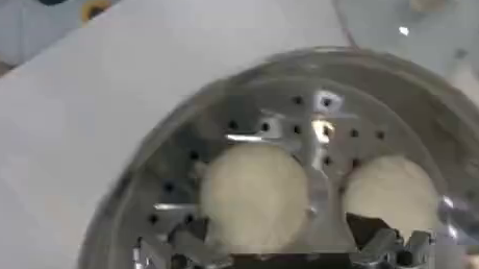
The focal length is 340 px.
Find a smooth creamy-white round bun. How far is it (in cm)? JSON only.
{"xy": [392, 194], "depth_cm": 23.9}
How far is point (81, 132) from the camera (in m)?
0.361
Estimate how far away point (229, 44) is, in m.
0.399
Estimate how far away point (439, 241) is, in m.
0.291
